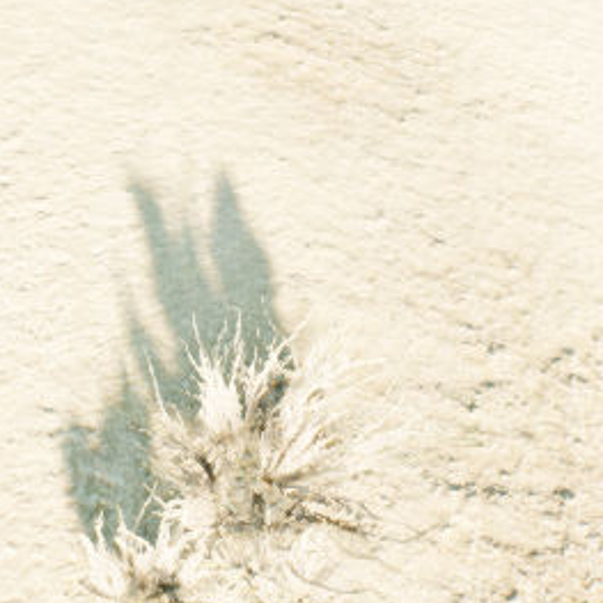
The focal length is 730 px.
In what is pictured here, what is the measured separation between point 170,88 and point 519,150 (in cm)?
446

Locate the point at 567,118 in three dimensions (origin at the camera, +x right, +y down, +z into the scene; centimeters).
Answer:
(349, -251, 1032)

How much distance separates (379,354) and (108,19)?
15.3ft

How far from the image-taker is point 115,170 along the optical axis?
21.5ft

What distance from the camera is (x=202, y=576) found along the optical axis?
4492mm

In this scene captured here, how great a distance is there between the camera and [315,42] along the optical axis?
29.7 ft

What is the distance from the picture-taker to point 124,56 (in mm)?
7496

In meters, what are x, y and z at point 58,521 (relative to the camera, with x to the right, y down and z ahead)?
(-1.60, 1.42, 4.70)

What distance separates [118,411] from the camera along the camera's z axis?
17.4 feet

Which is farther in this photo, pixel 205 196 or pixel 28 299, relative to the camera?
pixel 205 196

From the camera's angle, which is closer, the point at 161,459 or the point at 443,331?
the point at 161,459

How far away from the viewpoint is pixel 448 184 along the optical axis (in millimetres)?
8433

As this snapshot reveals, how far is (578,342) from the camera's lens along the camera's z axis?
7785 mm

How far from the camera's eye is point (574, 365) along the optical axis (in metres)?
7.57

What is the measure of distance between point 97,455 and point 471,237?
15.5 feet

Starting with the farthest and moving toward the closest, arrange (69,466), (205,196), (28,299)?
(205,196)
(28,299)
(69,466)

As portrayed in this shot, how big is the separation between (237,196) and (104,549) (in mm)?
3631

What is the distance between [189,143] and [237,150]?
0.51 m

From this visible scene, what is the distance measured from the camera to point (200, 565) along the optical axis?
4.96m

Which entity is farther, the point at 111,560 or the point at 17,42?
the point at 17,42

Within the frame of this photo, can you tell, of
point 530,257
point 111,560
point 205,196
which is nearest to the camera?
point 111,560

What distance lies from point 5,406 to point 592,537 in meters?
4.76

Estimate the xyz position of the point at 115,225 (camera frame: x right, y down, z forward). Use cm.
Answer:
(-165, -67, 621)
